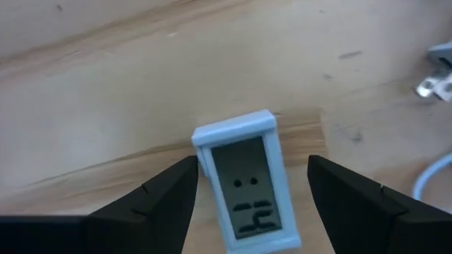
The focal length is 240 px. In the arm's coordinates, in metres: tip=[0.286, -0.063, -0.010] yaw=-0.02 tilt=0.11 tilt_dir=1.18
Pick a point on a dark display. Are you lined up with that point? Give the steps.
Dark display: pixel (245, 183)
Where the gripper would land: (255, 164)
Offset right in the picture ≈ -0.005 m
Offset up in the picture ≈ -0.007 m
Picture right, in the arm's axes = (cos(yaw), sin(yaw)) = (cos(-0.02), sin(-0.02)) = (1.000, -0.020)
Picture up, in the arm's axes = (-sin(yaw), cos(yaw)) = (0.020, 1.000)
Move = offset right × picture right + offset up × picture up = -0.005 × (1.000, -0.020) + (-0.007) × (0.020, 1.000) = (-0.005, -0.007) m
New position = tip + move = (0.286, -0.063) + (-0.005, -0.007) = (0.281, -0.070) m
Length of the move = √((-0.005)² + (-0.007)²) = 0.009 m
Lined up (within 0.02 m)? 0.009 < 0.02, so yes
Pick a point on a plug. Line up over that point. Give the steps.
Plug: pixel (439, 74)
Where the gripper would land: (255, 164)
Offset right in the picture ≈ 0.077 m
Offset up in the picture ≈ 0.040 m
Picture right, in the arm's axes = (cos(yaw), sin(yaw)) = (cos(-0.02), sin(-0.02)) = (1.000, -0.020)
Picture up, in the arm's axes = (-sin(yaw), cos(yaw)) = (0.020, 1.000)
Move = offset right × picture right + offset up × picture up = 0.077 × (1.000, -0.020) + 0.040 × (0.020, 1.000) = (0.078, 0.038) m
New position = tip + move = (0.286, -0.063) + (0.078, 0.038) = (0.364, -0.025) m
Length of the move = √(0.078² + 0.038²) = 0.087 m
Lined up already (within 0.02 m)? 0.087 ≥ 0.02, so no
